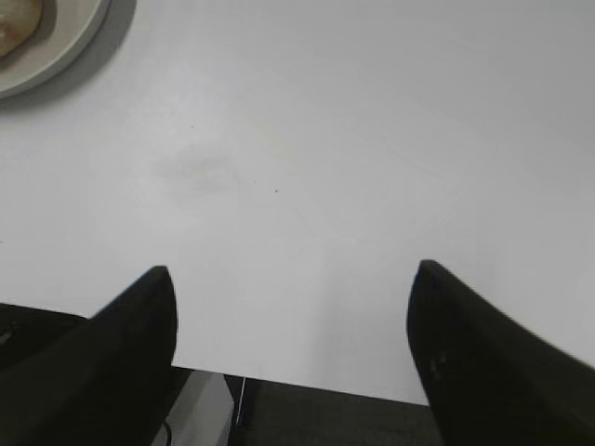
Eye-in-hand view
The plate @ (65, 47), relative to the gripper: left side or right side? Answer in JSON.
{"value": "left"}
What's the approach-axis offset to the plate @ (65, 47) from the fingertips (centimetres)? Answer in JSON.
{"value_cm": 22.2}
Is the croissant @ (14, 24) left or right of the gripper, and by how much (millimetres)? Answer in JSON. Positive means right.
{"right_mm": -188}
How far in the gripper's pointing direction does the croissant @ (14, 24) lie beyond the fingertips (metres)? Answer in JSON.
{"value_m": 0.244}
